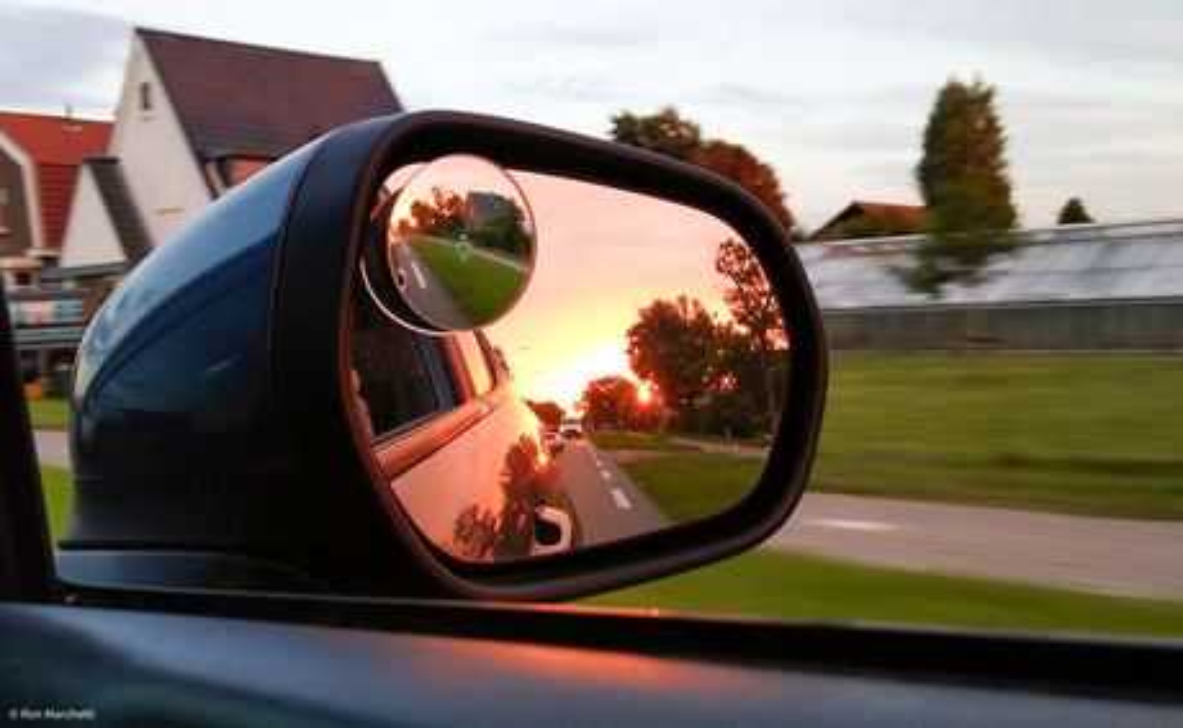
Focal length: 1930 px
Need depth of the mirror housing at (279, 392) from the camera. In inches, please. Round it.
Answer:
Approximately 24 in.
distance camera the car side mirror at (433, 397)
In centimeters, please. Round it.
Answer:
Roughly 67 cm.
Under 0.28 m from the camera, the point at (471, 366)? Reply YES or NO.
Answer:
NO
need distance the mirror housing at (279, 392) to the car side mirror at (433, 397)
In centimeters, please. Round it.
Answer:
7 cm or so.
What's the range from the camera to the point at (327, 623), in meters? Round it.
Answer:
About 0.60 m from the camera.
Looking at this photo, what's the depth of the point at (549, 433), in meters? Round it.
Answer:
The depth is 0.65 m.
